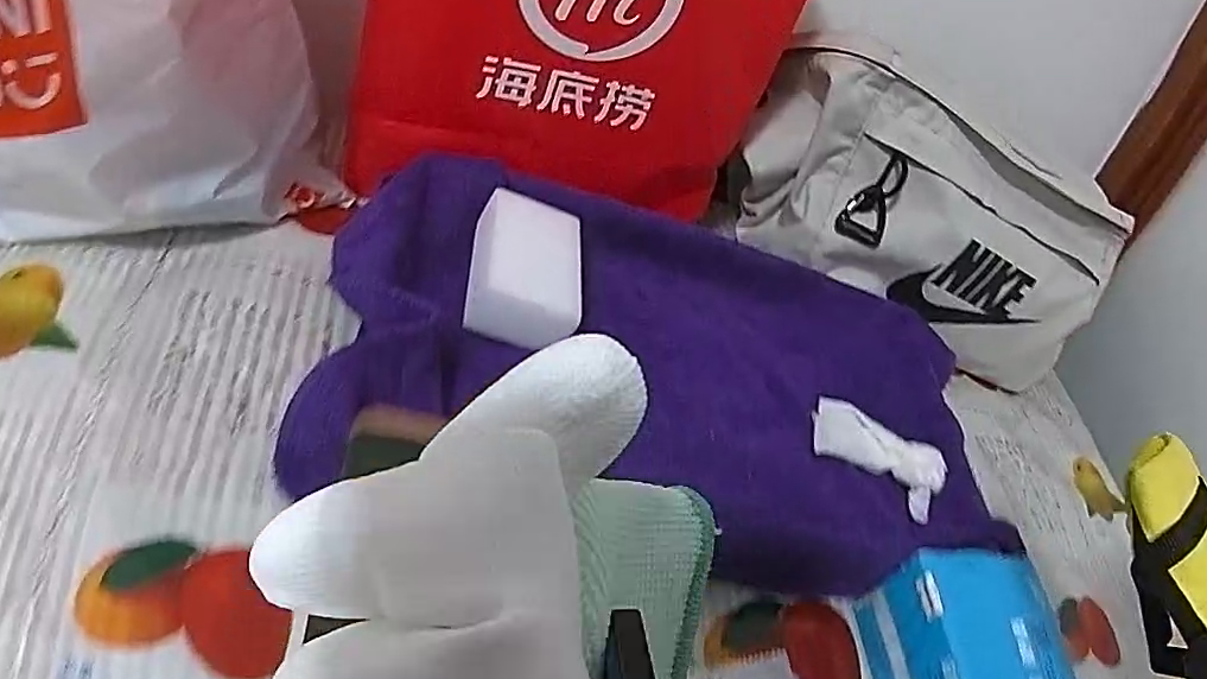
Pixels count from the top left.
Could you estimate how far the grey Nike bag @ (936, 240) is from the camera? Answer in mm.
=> About 417 mm from the camera.
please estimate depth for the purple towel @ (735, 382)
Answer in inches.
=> 15.4 in, roughly.
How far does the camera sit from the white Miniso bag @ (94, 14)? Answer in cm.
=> About 19.9 cm from the camera.
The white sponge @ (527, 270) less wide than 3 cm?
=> No
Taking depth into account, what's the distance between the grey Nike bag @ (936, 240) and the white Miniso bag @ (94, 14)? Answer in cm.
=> roughly 47.4 cm
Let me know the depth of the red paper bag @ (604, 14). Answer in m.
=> Around 0.326 m.
